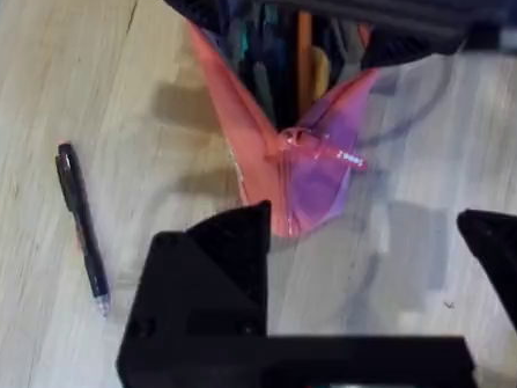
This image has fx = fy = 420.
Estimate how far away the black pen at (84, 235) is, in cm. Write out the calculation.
Real span ≈ 14.4 cm
Endpoints: (62, 144), (105, 316)
Apparent span = √((105 − 62)² + (316 − 144)²) = 177 px
Distance = focal length × real span ÷ apparent span = 420 × 14.4 ÷ 177 = 34.2 cm
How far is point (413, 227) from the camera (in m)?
0.343
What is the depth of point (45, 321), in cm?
34.3
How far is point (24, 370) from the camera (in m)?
0.340
